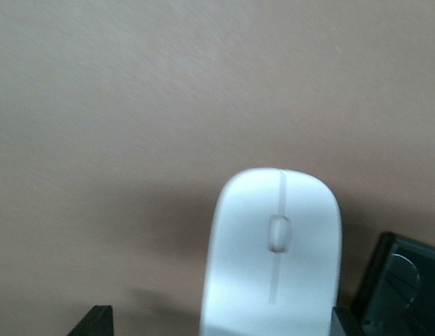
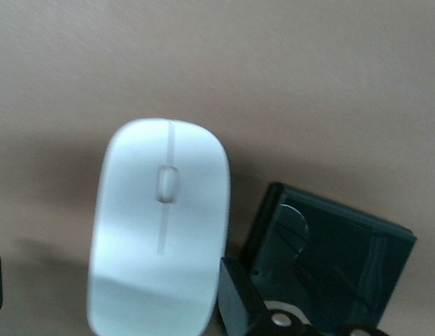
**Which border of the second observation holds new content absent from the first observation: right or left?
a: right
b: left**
a

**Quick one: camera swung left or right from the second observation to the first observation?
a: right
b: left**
b

